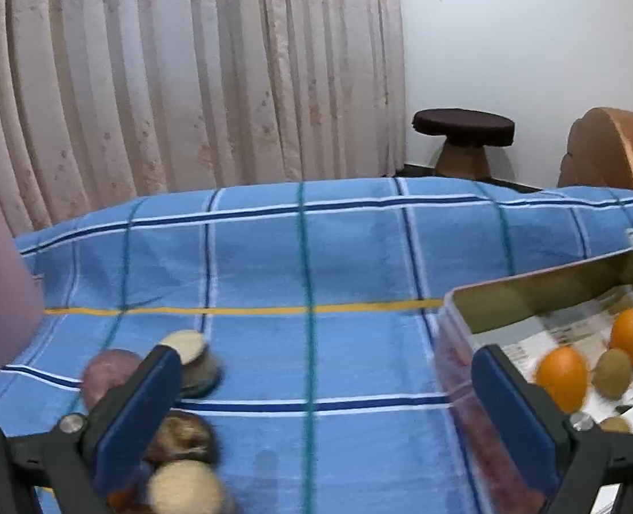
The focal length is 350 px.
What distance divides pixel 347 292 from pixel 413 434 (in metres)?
0.12

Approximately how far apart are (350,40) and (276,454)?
195.6cm

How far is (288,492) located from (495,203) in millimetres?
246

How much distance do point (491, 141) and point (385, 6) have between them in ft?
3.53

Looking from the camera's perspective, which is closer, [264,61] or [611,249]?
[611,249]

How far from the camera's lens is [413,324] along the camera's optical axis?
0.752 ft

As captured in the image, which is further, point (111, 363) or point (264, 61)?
point (264, 61)

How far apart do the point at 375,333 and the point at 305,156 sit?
1393mm

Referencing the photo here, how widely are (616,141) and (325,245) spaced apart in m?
1.28

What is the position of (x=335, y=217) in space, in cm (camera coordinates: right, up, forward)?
(1.4, 3.0, 26.3)

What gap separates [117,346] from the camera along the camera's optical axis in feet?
0.73

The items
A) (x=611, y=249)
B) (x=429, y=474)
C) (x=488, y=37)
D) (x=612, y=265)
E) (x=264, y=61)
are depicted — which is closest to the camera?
(x=429, y=474)

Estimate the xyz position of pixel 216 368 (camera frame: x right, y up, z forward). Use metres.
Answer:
(-0.061, -0.068, 0.199)

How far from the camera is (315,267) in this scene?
0.836ft

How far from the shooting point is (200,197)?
294mm

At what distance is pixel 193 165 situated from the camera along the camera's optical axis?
3.560 feet

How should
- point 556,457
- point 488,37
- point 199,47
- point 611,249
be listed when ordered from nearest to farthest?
point 556,457 → point 611,249 → point 199,47 → point 488,37

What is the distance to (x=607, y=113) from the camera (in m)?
0.92

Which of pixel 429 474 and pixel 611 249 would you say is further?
pixel 611 249

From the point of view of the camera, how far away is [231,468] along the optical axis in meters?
0.15

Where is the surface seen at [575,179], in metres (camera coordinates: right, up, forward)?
(1.340, 0.395, 1.418)

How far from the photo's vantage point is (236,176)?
126.2 centimetres

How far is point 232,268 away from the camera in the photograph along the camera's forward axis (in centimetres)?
26.2
